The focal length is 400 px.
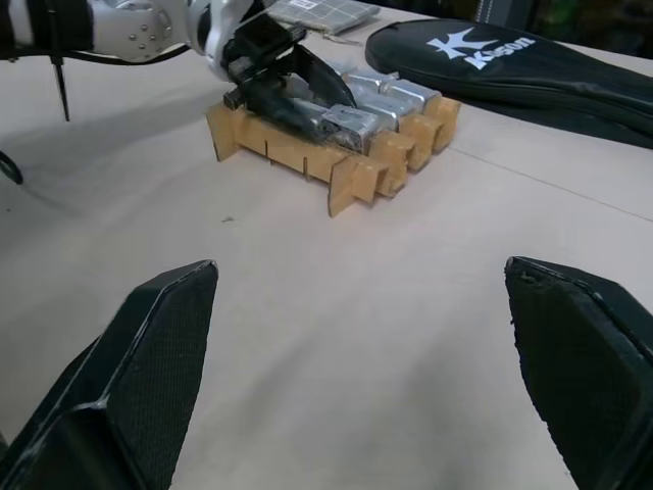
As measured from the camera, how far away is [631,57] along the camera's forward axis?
0.526m

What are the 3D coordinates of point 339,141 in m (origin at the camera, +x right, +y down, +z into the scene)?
(0.014, -0.082, 0.325)

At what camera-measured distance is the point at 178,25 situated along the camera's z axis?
0.344 metres

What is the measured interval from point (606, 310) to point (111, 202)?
0.348 meters

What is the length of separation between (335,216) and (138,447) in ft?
0.866

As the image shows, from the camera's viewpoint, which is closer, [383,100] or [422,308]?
[422,308]

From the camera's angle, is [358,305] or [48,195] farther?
[48,195]

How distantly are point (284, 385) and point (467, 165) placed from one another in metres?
0.259

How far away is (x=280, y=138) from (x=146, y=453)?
30.5 centimetres

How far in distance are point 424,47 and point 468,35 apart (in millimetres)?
89

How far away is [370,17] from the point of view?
653mm

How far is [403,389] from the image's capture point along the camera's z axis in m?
0.203

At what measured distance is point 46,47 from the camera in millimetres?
306

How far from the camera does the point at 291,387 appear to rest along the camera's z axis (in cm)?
21.3

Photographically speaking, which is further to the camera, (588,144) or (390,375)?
(588,144)

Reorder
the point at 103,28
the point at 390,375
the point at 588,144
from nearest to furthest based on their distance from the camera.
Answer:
1. the point at 390,375
2. the point at 103,28
3. the point at 588,144

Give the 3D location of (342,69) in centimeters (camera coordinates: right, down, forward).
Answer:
(2.0, -17.5, 40.7)

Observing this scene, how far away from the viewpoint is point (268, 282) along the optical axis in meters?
0.267

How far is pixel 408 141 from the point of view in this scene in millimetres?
330

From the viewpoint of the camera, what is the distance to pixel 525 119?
422 mm

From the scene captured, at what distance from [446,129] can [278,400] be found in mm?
287

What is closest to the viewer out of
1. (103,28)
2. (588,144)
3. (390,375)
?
(390,375)

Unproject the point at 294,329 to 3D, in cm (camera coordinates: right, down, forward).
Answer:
(-1.7, 5.2, 24.1)
